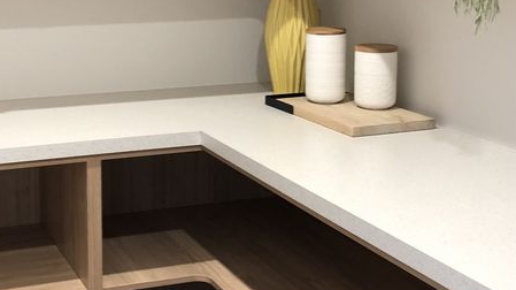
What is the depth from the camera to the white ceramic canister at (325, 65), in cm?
253.7
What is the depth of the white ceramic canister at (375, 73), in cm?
244.5
